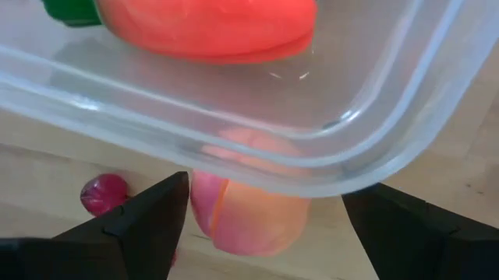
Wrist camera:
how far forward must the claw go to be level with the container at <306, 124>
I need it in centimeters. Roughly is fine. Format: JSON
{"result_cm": 2}
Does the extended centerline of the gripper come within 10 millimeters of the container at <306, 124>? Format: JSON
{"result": false}
